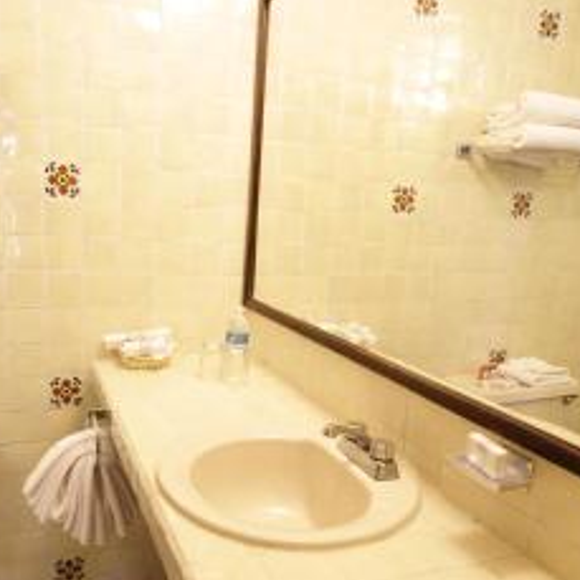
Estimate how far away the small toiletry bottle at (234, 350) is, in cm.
150.5
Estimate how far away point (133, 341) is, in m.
1.582
